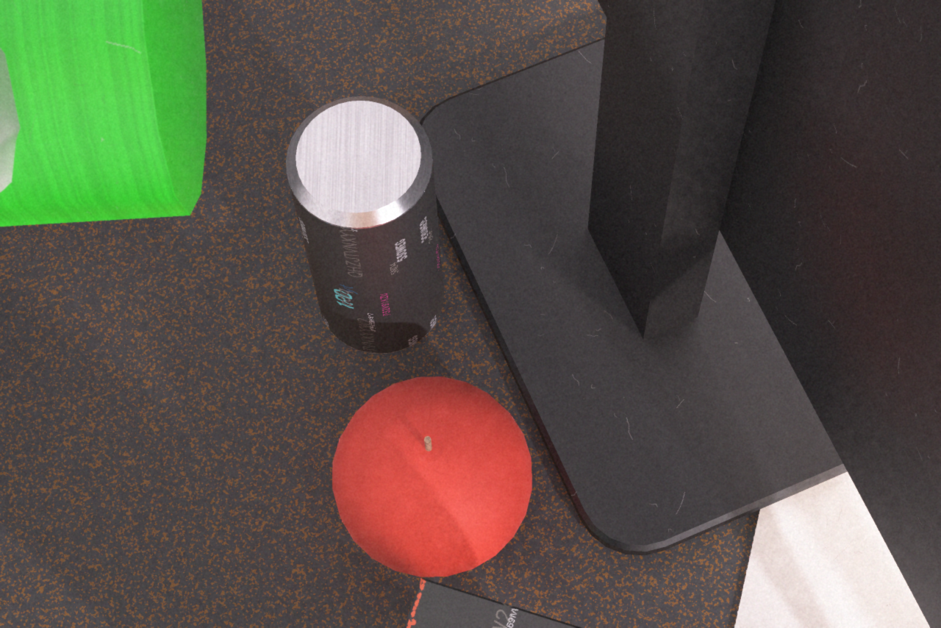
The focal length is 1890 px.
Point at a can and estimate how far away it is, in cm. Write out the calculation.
Position in the image: (369, 221)
Endpoints: (303, 241), (435, 208)
Apparent span = sqrt((435 - 303)^2 + (241 - 208)^2) = 136 px
Real span ≈ 5.2 cm
Distance = focal length * real span / apparent span = 1890 * 5.2 / 136 = 72.3 cm
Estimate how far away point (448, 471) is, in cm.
69.9
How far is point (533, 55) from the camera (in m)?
0.845
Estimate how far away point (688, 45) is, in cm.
56.4
